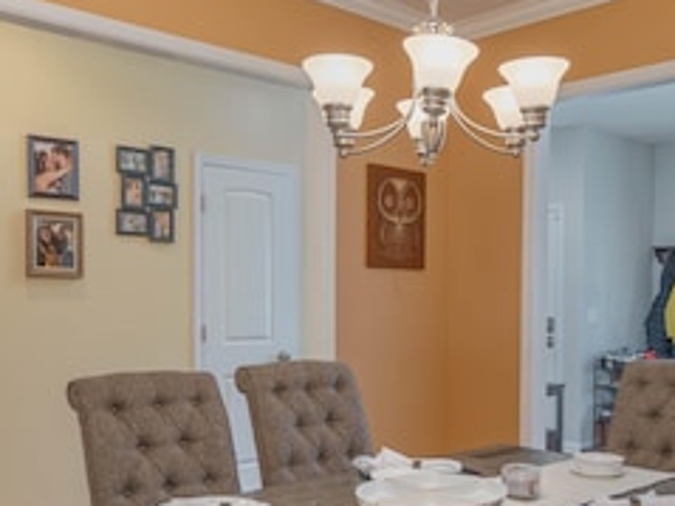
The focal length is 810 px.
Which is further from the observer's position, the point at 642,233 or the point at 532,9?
the point at 642,233

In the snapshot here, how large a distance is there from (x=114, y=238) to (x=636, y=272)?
4726 millimetres

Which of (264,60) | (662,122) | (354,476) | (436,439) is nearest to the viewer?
(354,476)

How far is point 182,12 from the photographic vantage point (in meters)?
3.28

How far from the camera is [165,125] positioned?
444 cm

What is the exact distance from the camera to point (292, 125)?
5038mm

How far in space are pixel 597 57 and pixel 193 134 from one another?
2165 mm

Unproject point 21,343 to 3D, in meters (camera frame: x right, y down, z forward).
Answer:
(-1.46, 0.44, 3.89)

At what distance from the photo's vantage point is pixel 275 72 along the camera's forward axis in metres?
3.53

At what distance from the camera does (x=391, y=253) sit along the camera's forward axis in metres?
4.01

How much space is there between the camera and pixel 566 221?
640 cm

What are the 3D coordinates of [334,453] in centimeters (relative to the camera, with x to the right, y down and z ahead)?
(0, 66, 259)

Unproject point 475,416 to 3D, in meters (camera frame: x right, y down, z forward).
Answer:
(0.73, 0.86, 4.07)

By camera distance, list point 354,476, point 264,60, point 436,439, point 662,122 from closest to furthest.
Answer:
point 354,476 → point 264,60 → point 436,439 → point 662,122

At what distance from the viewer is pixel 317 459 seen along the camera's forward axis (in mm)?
2560

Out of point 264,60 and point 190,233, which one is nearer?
point 264,60

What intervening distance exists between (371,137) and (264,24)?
1501mm

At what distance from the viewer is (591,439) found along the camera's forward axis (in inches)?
262

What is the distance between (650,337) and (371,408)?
3873 millimetres

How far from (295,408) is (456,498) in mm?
892

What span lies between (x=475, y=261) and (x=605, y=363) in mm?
3024

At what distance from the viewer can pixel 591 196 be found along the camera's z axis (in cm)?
646

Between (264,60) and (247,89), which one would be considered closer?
(264,60)
